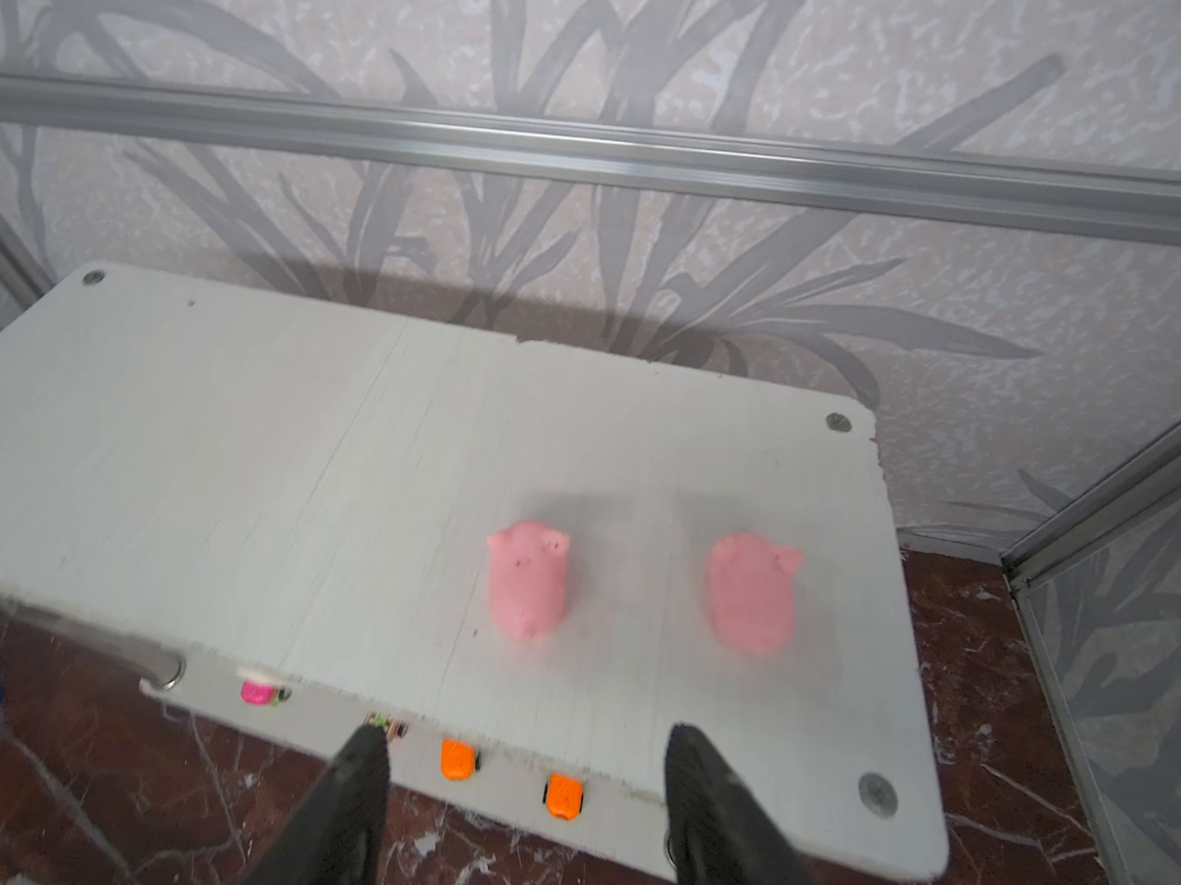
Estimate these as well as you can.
If you wanted to hide one of these under the other, which would go on top, the top board at pixel x=225, y=469 or the pink pig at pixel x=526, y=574? -> the top board
When packing a bag, which of the top board at pixel x=225, y=469 or the pink pig is the less bulky item to fit in? -> the pink pig
Sharing only one half of the picture, left or right, which half would mostly show the top board at pixel x=225, y=469? -> left
